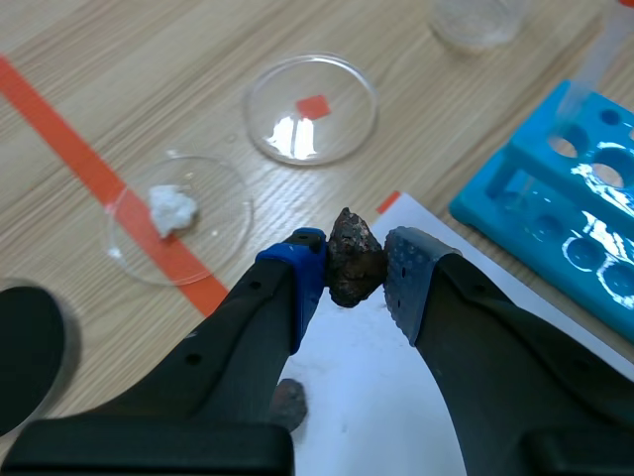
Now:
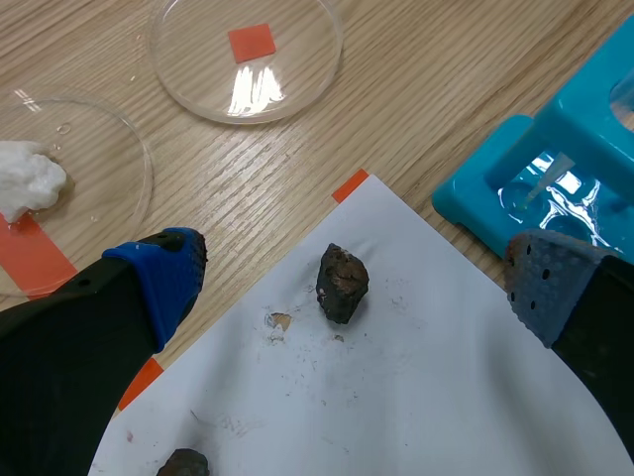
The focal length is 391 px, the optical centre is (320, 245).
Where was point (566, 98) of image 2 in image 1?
[520, 136]
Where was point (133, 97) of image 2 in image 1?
[234, 151]
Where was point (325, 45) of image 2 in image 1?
[365, 105]
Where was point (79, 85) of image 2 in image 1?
[198, 145]
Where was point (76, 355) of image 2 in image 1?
on the gripper
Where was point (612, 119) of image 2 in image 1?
[547, 148]
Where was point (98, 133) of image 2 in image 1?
[213, 176]
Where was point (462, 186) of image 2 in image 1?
[468, 198]
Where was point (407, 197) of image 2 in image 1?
[431, 208]
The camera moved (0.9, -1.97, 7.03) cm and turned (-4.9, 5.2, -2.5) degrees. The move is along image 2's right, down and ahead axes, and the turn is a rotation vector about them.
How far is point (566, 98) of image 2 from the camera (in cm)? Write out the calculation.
Match in image 1: (520, 136)
Lens distortion: small
With the camera's turn undone = (520, 136) rotated by (4.9, -5.2, 2.5) degrees = (487, 112)
Shift in x = 487 - 566 = -79 px
Pixels from centre = 487 - 320 = 167 px
Depth = (focal length × move right - pixels from centre × move ahead) / shift = (391 × 0.9 - 167 × 7.03) / (-79) = (351.9 - 1174.01) / (-79) = -822.11 / (-79) = 10.4 cm
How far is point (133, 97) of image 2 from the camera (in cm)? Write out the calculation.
Match in image 1: (234, 151)
Lens distortion: small
With the camera's turn undone = (234, 151) rotated by (4.9, -5.2, 2.5) degrees = (198, 107)
Shift in x = 198 - 133 = 65 px
Pixels from centre = 198 - 320 = -122 px
Depth = (focal length × move right - pixels from centre × move ahead) / shift = (391 × 0.9 - (-122) × 7.03) / 65 = (351.9 - (-857.66)) / 65 = 1209.56 / 65 = 18.6 cm
